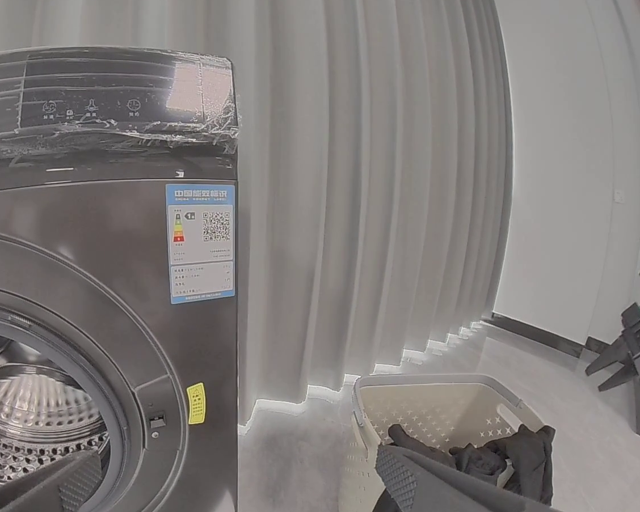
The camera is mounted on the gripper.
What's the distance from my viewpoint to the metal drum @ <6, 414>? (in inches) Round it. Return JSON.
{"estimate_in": 11}

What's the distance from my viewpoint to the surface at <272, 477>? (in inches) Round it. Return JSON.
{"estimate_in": 26}

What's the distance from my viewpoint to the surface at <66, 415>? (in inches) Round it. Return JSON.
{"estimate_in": 14}

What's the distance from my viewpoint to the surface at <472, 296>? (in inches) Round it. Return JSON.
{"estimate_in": 73}

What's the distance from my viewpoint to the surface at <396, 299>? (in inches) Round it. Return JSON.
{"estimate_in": 51}

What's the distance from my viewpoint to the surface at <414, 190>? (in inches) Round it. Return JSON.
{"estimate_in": 48}

